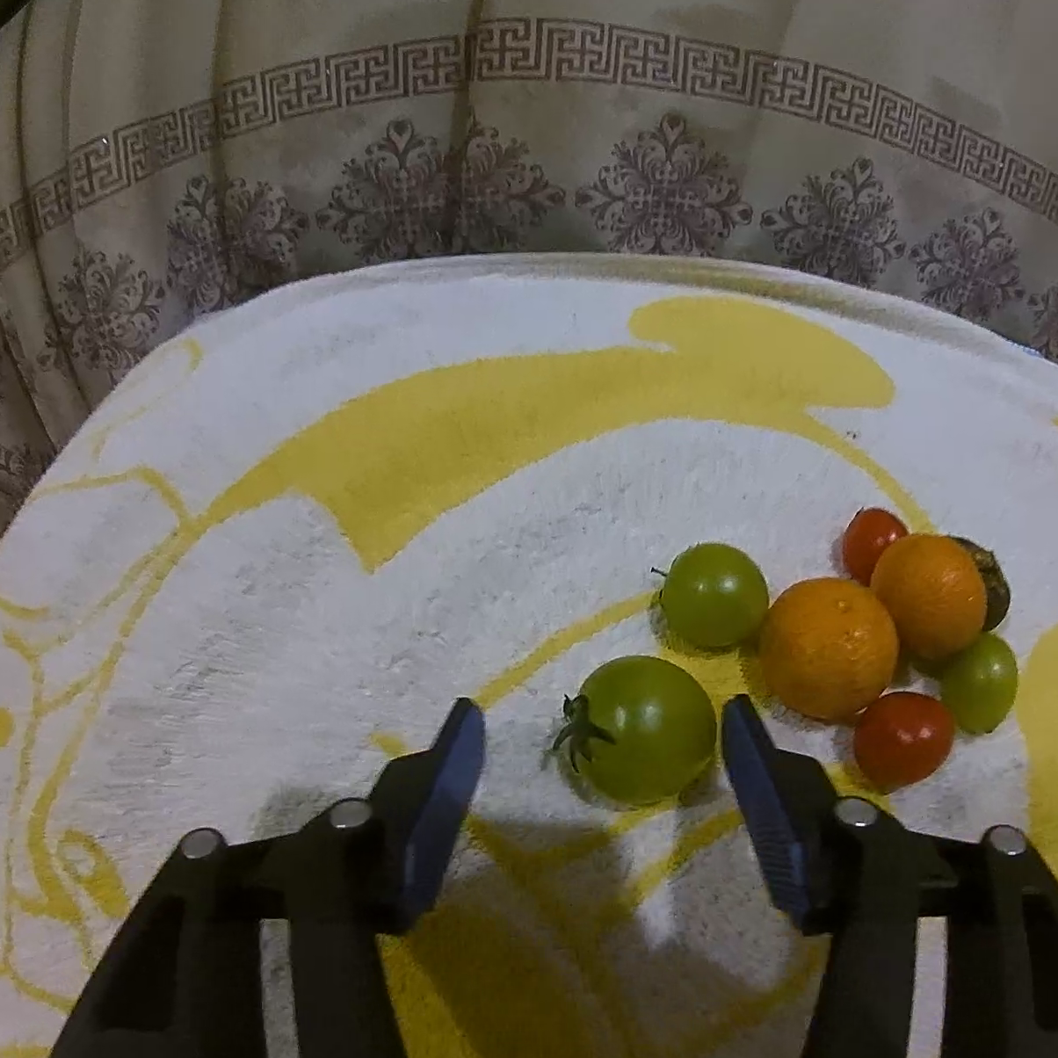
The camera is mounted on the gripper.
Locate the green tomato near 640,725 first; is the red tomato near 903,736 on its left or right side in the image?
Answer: Right.
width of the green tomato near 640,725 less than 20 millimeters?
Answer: No.
